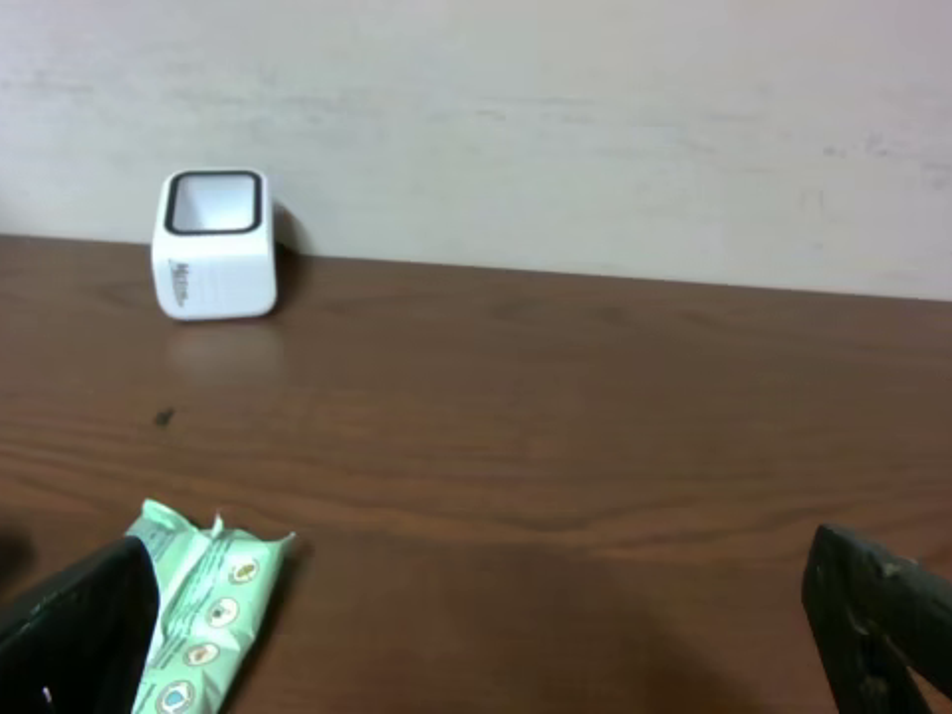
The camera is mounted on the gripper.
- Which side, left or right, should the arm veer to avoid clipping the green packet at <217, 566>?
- right
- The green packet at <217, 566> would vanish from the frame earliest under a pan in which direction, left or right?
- right
